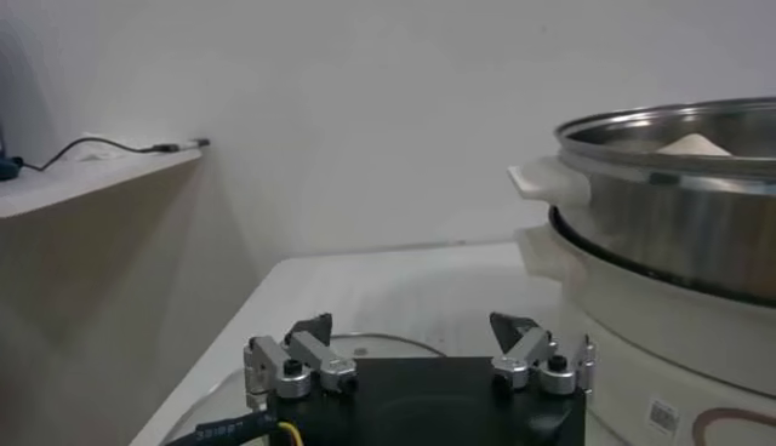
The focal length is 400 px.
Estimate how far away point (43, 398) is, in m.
0.95
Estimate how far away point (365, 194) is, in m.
0.69
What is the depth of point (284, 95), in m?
0.66
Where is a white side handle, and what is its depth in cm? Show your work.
Pixel: (546, 179)
Edge pixels: (513, 181), (588, 181)
Size in pixels = 588 − 513 = 75 px
Actual size ≈ 5.4 cm
Depth = focal length × actual size / size in pixels = 400 × 5.4 / 75 = 28.8 cm
